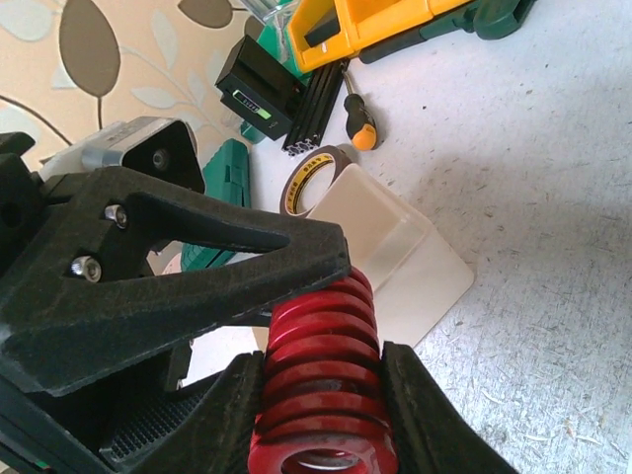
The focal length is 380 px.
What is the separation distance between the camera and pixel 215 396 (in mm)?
67

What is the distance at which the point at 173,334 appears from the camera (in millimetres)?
89

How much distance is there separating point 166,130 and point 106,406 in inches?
4.18

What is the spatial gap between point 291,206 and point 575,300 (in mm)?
307

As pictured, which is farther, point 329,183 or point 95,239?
point 329,183

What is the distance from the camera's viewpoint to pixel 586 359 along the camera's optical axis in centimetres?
18.9

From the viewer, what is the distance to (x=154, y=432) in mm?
104

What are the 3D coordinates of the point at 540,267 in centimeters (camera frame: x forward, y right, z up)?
(22.5, 13.4, -1.9)

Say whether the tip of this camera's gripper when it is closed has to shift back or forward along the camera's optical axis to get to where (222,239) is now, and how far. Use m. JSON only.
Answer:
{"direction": "forward", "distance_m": 0.019}

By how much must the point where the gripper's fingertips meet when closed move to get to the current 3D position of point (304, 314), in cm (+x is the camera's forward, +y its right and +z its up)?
(0.1, -0.3, 1.3)

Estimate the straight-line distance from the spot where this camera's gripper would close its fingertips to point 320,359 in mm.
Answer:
11

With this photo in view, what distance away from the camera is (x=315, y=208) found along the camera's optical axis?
297mm

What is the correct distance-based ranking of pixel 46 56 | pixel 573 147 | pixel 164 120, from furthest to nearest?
pixel 46 56 > pixel 573 147 > pixel 164 120

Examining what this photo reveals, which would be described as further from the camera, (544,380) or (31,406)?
(544,380)

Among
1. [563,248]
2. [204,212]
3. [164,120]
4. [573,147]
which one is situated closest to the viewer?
[204,212]

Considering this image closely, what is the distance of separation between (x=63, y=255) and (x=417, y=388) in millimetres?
81

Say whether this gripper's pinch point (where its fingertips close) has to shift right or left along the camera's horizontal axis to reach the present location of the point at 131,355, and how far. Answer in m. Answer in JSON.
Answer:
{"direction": "left", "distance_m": 0.042}

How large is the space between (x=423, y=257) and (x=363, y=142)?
20.1 cm

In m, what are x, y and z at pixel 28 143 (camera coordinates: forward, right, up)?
(0.111, -0.083, 0.027)

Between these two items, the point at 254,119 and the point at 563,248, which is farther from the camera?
the point at 254,119

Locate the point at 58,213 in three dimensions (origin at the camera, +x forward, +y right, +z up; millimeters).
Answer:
(98, -66, 6)

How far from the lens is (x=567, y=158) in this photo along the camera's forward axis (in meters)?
0.243

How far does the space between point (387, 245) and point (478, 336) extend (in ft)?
0.363

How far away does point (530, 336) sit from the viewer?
21.2 cm

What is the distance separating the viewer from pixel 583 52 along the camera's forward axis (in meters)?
0.269

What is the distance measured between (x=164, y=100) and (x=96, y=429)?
65.9 cm

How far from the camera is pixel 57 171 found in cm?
13.1
